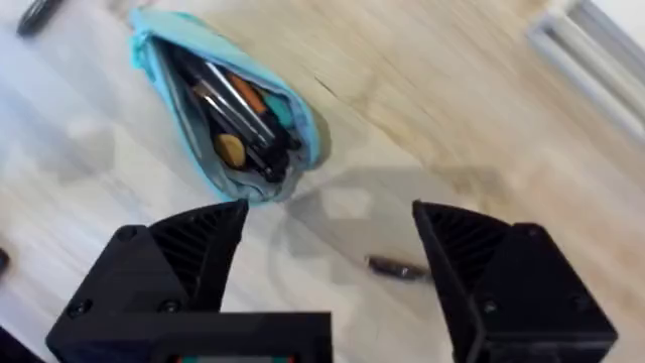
(1) How far away from the viewer does the spot at (x=364, y=293) sit?
a: 176.3cm
b: 86.6cm
c: 358.9cm
d: 42.5cm
Solution: d
(2) Report the depth value at the spot at (x=574, y=72).
a: 40.3cm
b: 16.9cm
c: 26.1cm
d: 62.3cm
Solution: a
(3) Need depth of the spot at (x=409, y=344) from the camera.
a: 179.4cm
b: 20.7cm
c: 42.5cm
d: 87.3cm
Solution: c
(4) Give me the range from the camera to the spot at (x=569, y=39).
a: 25.1cm
b: 38.7cm
c: 59.7cm
Solution: b
(5) Guess how far the spot at (x=596, y=144) is from the lens.
a: 29.3cm
b: 41.7cm
Solution: b
(6) How far is it from the spot at (x=9, y=105) over to the spot at (x=409, y=344)?
a: 85.4cm
b: 134.6cm
c: 54.2cm
Solution: c
(7) What distance separates the spot at (x=9, y=105) from the camera?
a: 42.9cm
b: 91.8cm
Solution: a
(8) how far away is the spot at (x=85, y=108) from the camera in this shot
a: 42.7cm
b: 21.4cm
Solution: a
